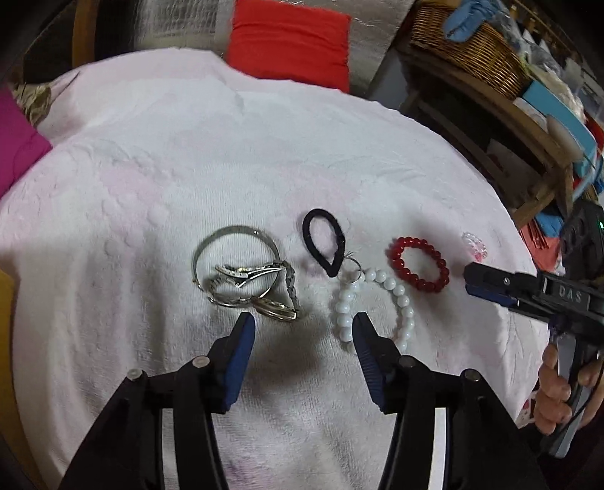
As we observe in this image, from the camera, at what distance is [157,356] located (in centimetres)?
10.4

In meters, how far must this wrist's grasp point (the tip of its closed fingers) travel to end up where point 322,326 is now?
0.019

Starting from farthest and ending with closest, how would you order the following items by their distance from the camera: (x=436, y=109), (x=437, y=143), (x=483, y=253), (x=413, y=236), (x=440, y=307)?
(x=436, y=109), (x=437, y=143), (x=483, y=253), (x=413, y=236), (x=440, y=307)

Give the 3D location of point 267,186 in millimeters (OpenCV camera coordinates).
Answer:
(-29, -62, 191)

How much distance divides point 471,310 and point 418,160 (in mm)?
263

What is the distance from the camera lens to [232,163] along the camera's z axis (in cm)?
19.8

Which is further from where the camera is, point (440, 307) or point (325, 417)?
point (440, 307)

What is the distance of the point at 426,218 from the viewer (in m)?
0.231

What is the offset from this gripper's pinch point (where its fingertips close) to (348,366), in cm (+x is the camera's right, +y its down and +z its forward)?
(3.0, 3.2, 0.0)

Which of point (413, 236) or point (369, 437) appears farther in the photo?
point (413, 236)

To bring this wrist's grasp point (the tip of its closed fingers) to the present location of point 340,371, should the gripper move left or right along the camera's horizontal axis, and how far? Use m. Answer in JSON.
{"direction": "right", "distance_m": 0.024}

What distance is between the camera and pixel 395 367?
0.072 m

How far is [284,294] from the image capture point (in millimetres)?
148

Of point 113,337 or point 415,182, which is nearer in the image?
point 113,337

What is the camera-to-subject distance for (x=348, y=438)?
0.105m

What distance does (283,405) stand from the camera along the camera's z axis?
0.110 meters

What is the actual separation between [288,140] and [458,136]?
2.869 ft

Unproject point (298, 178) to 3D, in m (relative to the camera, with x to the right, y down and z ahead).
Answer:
(-0.003, -0.075, 0.205)

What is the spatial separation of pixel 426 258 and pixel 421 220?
2.02 inches

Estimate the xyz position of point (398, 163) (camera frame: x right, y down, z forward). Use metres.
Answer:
(0.137, -0.134, 0.287)

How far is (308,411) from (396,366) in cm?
6.9

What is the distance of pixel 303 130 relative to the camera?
0.269 m

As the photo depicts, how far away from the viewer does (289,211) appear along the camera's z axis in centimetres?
18.3

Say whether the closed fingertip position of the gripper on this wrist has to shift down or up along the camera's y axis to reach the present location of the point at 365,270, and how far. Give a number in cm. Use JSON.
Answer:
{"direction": "up", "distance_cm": 2.6}

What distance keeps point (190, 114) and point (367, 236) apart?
0.282 m

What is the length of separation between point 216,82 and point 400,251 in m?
0.387

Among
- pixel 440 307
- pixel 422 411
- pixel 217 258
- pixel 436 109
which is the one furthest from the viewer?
pixel 436 109
